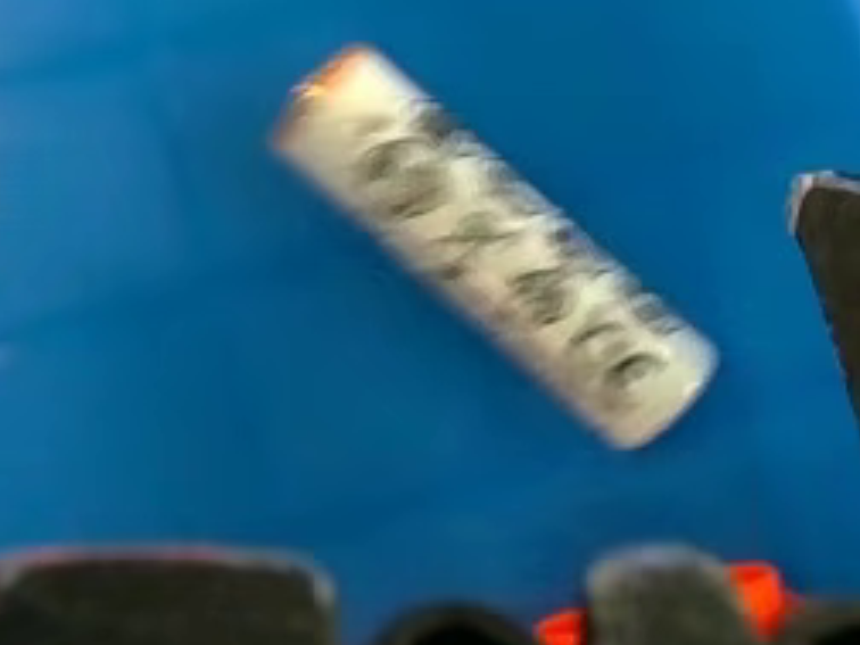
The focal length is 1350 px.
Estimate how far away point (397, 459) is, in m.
0.15
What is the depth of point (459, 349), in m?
0.15
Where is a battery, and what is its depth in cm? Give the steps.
Position in the image: (493, 240)
Opposite edges: (304, 82), (683, 415)
Size in the image = sqrt((683 - 304)^2 + (415 - 82)^2) = 505 px
Actual size ≈ 5.5 cm
Depth = focal length * actual size / size in the image = 1350 * 5.5 / 505 = 14.7 cm
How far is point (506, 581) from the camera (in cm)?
14.9
